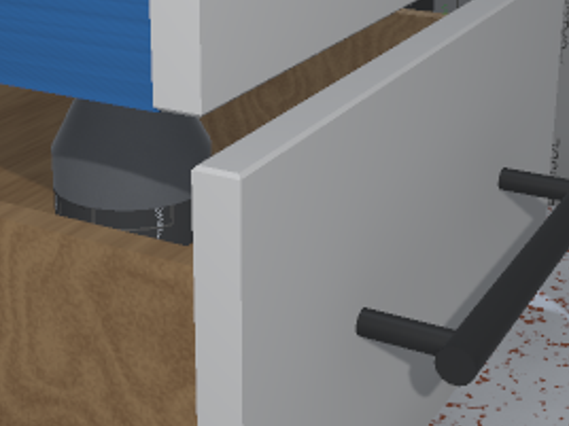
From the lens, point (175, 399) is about 11.1in away.
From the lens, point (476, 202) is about 15.7in away.
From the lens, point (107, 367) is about 11.4in away.
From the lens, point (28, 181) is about 18.5in away.
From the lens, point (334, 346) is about 12.3in away.
